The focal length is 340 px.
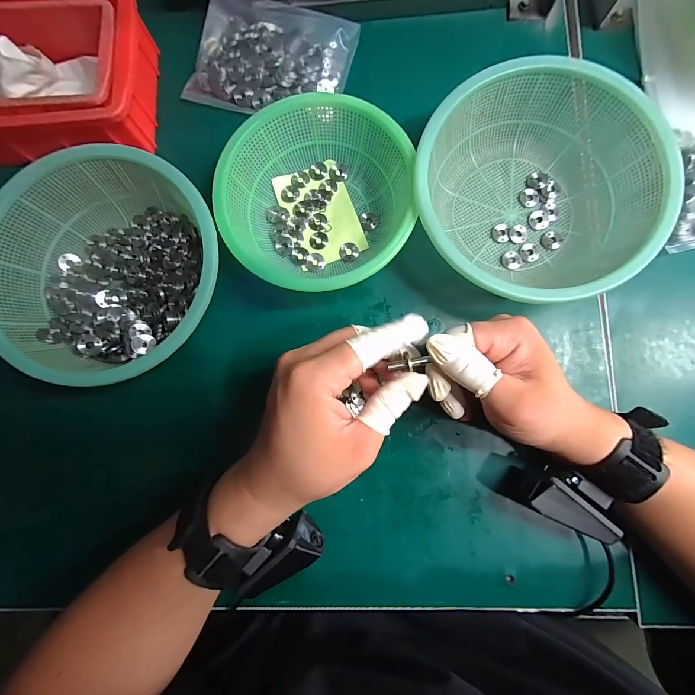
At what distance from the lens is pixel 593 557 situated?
0.889ft

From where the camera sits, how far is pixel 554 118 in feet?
0.954

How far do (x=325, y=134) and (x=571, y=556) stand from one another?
41.6cm

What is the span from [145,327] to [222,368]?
0.073 metres

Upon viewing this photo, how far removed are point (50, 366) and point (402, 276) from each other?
29.2 centimetres

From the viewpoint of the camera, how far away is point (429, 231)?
0.829 ft

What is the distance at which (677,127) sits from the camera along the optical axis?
314 millimetres

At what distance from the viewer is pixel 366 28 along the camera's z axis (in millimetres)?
337

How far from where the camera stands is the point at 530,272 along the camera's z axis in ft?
0.987

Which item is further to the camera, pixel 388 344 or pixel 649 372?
pixel 649 372

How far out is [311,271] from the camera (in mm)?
312

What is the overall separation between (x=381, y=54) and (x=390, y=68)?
0.016m

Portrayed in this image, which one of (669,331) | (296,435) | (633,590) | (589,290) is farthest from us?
(669,331)

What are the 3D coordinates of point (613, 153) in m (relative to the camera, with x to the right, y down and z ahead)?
(0.222, -0.162, 0.281)

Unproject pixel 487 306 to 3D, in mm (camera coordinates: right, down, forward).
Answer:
(124, -36, 297)

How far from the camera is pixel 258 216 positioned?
312mm

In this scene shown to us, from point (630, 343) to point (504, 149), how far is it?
20.9 centimetres

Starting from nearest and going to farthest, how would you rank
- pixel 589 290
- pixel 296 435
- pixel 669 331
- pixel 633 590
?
pixel 296 435
pixel 589 290
pixel 633 590
pixel 669 331

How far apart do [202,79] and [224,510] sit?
395 millimetres

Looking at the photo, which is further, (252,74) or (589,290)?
(252,74)

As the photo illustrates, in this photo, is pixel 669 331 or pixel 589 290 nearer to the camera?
pixel 589 290

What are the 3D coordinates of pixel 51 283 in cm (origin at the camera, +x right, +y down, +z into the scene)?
(-27.0, -5.9, 30.6)

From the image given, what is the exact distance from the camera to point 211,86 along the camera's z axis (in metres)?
0.333
